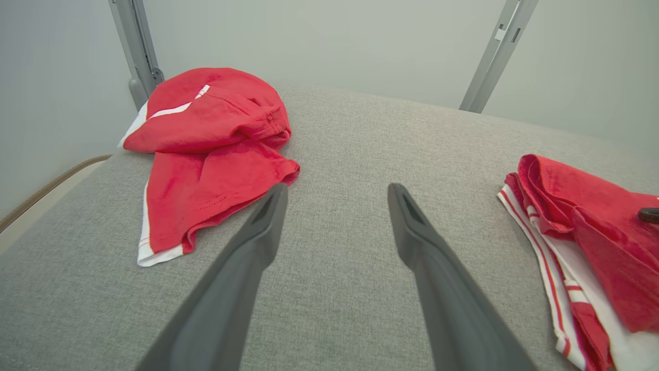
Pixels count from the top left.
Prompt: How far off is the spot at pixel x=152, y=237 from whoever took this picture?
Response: Depth: 0.189 metres.

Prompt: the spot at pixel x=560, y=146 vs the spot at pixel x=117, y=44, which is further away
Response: That's the spot at pixel x=117, y=44.

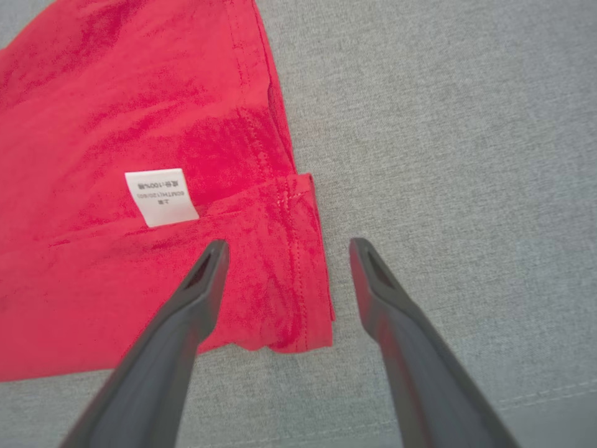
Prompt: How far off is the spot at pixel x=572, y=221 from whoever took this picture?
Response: Depth: 0.155 metres.

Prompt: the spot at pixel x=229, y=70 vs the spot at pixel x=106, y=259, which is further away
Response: That's the spot at pixel x=229, y=70.

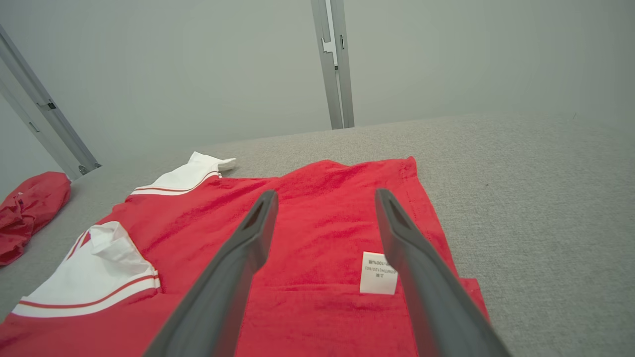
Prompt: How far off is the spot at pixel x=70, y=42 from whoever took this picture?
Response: Depth: 0.700 metres.

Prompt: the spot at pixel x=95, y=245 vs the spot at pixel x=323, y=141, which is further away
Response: That's the spot at pixel x=323, y=141.

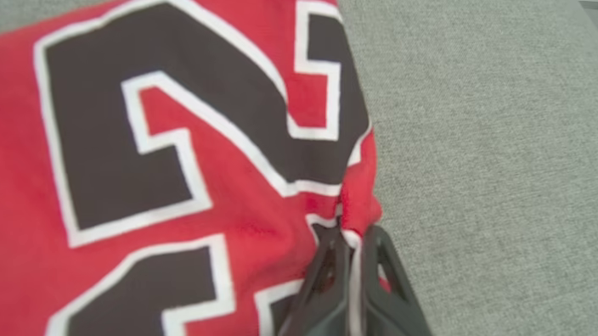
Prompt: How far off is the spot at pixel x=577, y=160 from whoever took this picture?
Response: Depth: 0.178 metres.

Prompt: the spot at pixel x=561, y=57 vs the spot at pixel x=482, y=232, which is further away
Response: That's the spot at pixel x=561, y=57.

